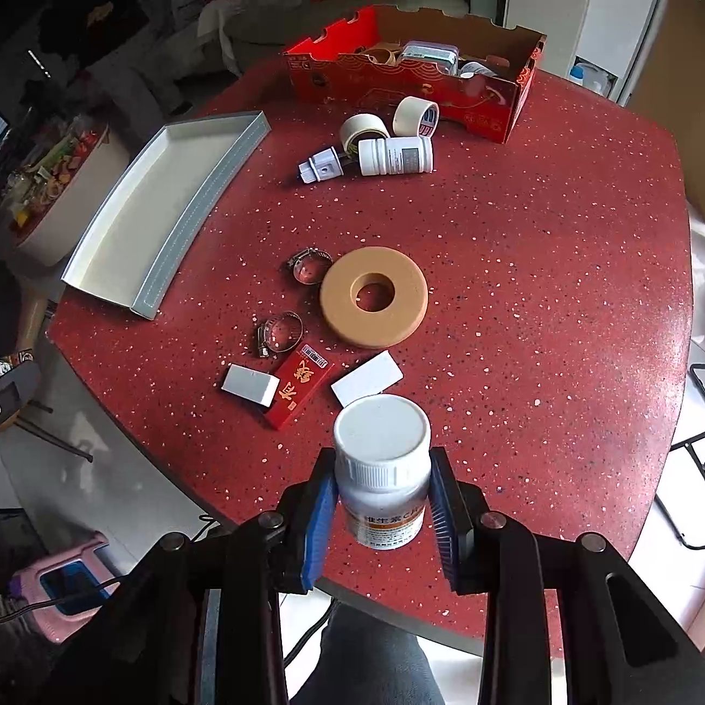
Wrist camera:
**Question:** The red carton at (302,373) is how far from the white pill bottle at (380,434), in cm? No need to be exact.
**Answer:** Roughly 17 cm.

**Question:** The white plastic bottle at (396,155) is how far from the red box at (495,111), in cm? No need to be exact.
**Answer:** Roughly 13 cm.

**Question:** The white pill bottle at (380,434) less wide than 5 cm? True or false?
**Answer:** true

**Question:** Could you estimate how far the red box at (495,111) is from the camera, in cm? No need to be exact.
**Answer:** Roughly 26 cm from the viewpoint.

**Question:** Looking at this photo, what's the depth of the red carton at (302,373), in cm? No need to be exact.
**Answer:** The depth is 25 cm.

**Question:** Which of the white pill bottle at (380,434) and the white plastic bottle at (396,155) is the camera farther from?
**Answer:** That's the white plastic bottle.

